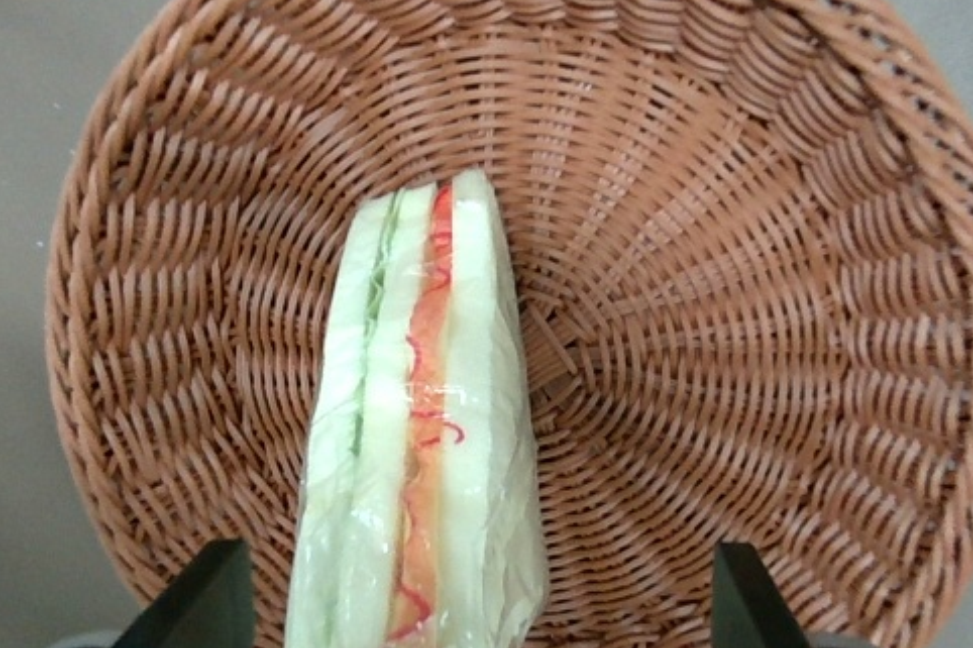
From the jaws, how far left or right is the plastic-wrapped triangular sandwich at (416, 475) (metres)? Something like 0.019 m left.
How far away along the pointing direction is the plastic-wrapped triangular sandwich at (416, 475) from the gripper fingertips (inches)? 1.1 in more.
